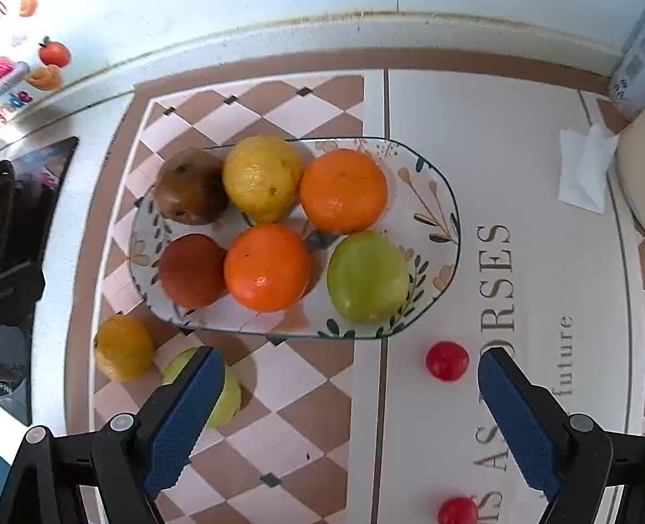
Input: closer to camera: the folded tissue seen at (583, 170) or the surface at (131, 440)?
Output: surface at (131, 440)
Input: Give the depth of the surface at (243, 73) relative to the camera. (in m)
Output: 0.348
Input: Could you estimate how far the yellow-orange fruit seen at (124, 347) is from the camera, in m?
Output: 0.239
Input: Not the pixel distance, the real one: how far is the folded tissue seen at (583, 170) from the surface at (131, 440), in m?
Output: 0.351
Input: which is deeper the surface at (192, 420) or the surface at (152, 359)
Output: surface at (152, 359)
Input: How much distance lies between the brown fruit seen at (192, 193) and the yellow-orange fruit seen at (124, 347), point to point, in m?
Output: 0.134
